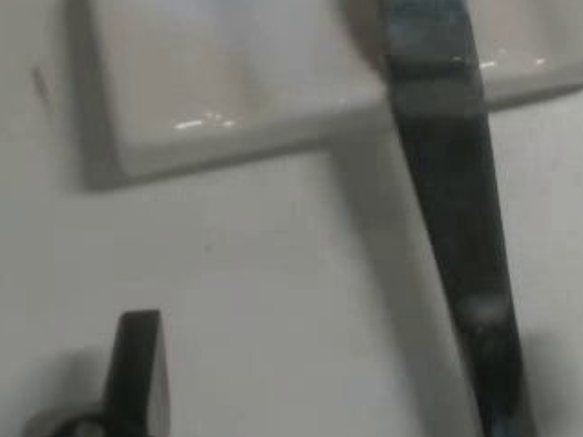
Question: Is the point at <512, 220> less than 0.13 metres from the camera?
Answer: No.

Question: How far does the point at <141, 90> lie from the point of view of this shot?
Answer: 19.8 centimetres.

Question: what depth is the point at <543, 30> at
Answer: 20.9 centimetres.

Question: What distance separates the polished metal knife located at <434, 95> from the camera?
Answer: 20.4 centimetres.

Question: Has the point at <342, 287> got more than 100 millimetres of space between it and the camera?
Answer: Yes.

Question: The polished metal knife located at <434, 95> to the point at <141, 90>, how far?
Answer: 5.3 centimetres.

